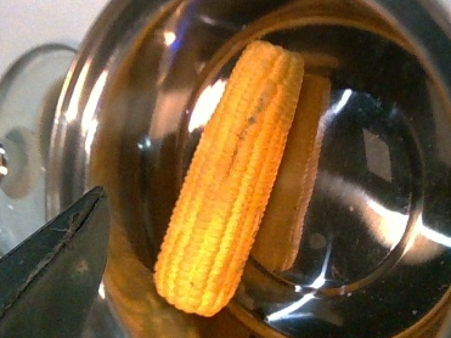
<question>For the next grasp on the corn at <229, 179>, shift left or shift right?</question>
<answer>left</answer>
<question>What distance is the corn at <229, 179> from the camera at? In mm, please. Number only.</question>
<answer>267</answer>
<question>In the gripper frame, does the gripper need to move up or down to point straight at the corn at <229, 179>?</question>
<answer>down</answer>
